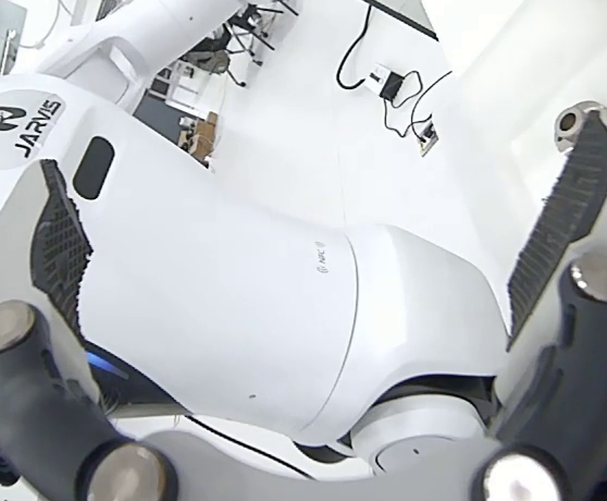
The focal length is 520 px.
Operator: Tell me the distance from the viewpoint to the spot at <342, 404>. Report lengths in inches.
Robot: approximately 20.0 in
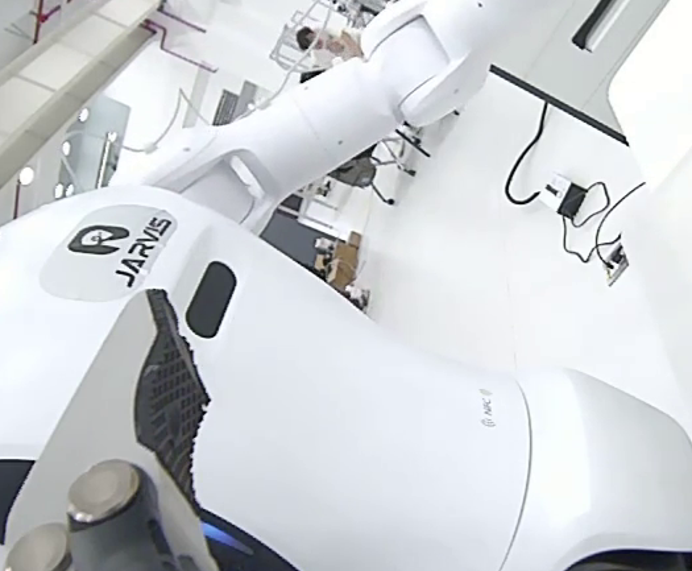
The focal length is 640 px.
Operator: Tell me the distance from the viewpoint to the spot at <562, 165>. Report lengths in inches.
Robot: approximately 95.1 in
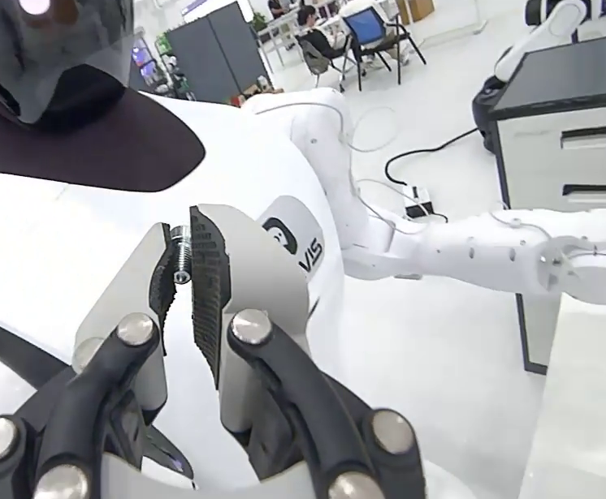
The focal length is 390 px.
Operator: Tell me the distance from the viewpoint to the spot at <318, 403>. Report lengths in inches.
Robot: approximately 2.9 in
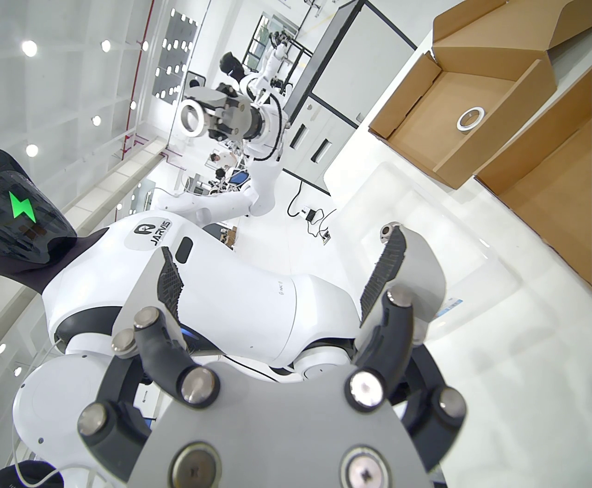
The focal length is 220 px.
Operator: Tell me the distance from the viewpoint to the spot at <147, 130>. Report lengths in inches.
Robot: approximately 247.4 in
